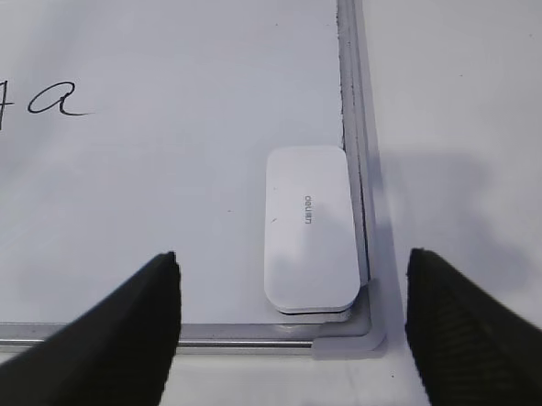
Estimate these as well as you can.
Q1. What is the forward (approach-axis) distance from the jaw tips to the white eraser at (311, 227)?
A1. Estimated 17.3 centimetres.

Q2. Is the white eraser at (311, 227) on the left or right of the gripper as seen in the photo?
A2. Right, as far as I can tell.

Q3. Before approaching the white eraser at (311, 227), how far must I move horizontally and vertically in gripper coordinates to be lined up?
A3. You'd move 1.7 centimetres to the right and 8.4 centimetres down.

